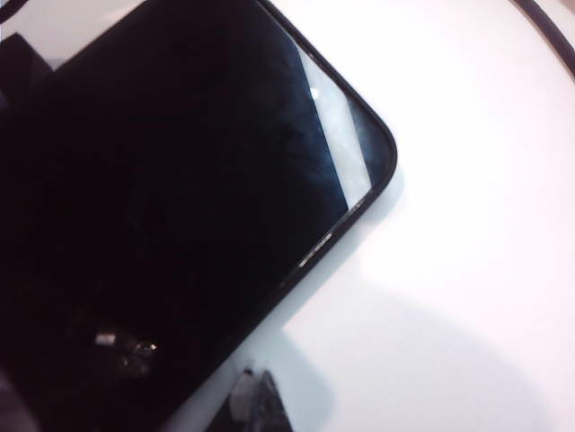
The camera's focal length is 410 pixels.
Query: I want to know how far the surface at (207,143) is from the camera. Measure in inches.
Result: 4.9
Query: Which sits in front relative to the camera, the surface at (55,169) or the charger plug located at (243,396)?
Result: charger plug located at (243,396)
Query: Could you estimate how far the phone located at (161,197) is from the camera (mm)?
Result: 121
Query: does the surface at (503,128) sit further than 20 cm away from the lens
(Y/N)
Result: N.
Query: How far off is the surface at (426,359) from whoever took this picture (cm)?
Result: 10.4
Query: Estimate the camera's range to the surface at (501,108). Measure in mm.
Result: 128
